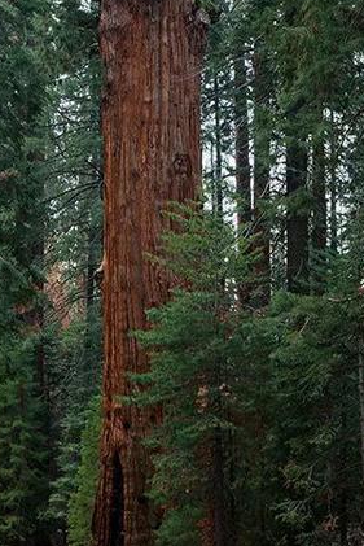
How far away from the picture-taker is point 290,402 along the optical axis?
11.7m

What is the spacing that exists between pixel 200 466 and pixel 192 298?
195 cm

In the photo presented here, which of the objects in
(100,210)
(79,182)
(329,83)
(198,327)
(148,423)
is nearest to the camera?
(329,83)

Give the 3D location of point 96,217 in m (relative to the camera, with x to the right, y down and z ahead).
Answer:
(-2.28, -1.51, 27.15)

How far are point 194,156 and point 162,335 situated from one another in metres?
4.40

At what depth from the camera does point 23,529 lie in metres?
30.1

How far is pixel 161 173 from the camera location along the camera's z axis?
14.7 meters

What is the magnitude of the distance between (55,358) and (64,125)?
8.75 meters

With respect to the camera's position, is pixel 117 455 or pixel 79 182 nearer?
pixel 117 455

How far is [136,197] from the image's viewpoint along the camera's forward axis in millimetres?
14631

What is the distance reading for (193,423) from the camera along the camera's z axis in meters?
11.2

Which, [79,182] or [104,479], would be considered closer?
[104,479]

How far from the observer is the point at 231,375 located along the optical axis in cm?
1136

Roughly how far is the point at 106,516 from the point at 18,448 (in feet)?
49.7

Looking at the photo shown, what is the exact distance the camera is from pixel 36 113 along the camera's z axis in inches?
552

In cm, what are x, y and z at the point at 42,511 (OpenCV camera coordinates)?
(-402, 687, 3015)

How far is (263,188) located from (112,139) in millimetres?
8174

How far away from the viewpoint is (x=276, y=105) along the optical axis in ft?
47.3

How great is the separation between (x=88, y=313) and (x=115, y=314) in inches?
624

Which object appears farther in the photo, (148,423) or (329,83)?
(148,423)

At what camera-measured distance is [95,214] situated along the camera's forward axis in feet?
88.9

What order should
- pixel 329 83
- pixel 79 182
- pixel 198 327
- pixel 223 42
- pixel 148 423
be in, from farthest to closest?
1. pixel 79 182
2. pixel 223 42
3. pixel 148 423
4. pixel 198 327
5. pixel 329 83

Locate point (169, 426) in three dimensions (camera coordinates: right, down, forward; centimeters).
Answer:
(-14, 173, 1169)
